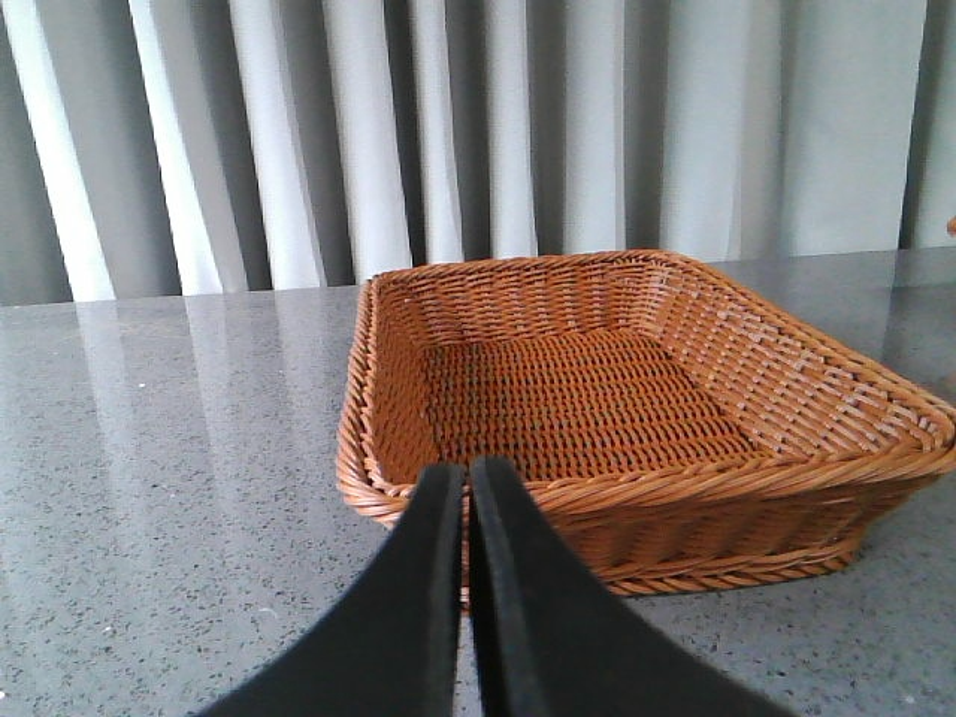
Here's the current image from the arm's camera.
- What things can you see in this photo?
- I can see an empty woven basket on a speckled grey surface, pale vertical folds or panels behind it, and dark gripper fingers in front.
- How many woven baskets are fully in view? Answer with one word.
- One
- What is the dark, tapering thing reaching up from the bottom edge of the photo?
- It looks like the gripper's own pair of dark fingers.
- how far from the brown wicker basket @ (381, 374) are the gripper tips right now
- ~26.1cm
